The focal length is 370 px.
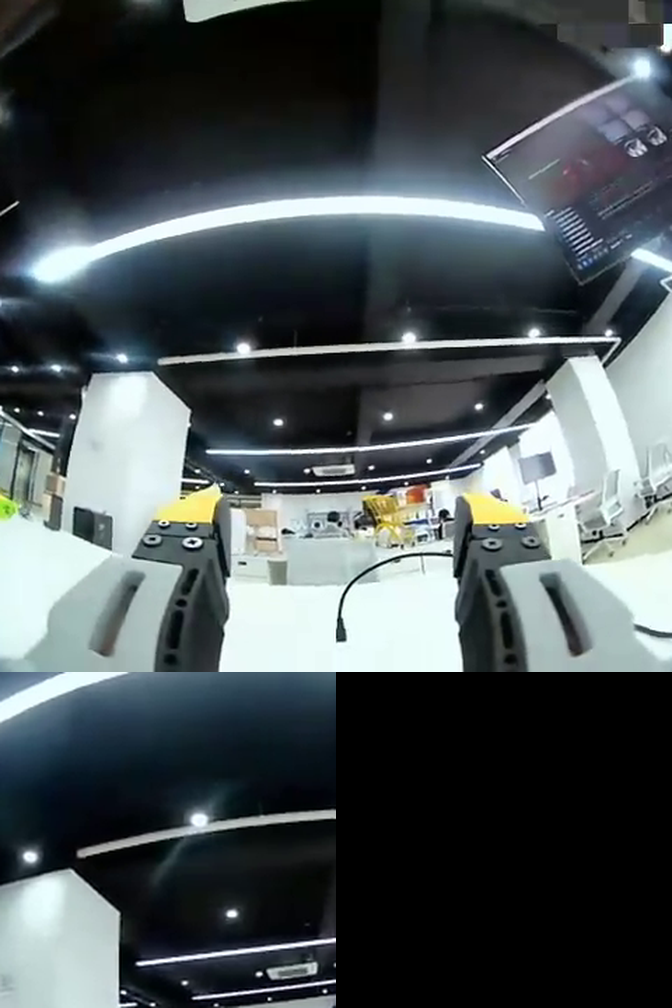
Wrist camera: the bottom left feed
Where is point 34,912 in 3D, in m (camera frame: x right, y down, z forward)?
(-1.178, 0.512, 2.984)

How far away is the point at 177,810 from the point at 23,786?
56.80 inches

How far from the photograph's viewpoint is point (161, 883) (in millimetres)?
4147

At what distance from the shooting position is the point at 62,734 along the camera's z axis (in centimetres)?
267.0

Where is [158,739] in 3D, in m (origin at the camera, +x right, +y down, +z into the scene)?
(-0.119, -0.739, 2.704)

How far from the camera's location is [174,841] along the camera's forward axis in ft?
11.69

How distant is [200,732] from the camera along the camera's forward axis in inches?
102.95

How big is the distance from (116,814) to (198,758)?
965mm

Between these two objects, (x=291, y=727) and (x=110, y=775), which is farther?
(x=110, y=775)

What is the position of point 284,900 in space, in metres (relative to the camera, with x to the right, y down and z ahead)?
(1.432, 0.741, 4.333)

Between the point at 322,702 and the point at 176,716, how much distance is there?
988 millimetres

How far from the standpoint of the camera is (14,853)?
3.80m

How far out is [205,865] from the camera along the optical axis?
3.84 meters

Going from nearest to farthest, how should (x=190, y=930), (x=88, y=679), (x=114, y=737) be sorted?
(x=88, y=679) < (x=114, y=737) < (x=190, y=930)

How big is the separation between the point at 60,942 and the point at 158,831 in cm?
115.8

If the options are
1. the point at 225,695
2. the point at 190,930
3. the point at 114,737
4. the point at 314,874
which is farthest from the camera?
the point at 190,930

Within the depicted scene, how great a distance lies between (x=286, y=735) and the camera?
2533mm

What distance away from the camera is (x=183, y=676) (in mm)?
2250

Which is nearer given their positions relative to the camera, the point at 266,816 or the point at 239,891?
the point at 266,816

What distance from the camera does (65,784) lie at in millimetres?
3098

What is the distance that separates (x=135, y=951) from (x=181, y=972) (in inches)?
32.16

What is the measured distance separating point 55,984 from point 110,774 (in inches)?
64.29

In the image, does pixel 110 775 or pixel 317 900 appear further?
pixel 317 900
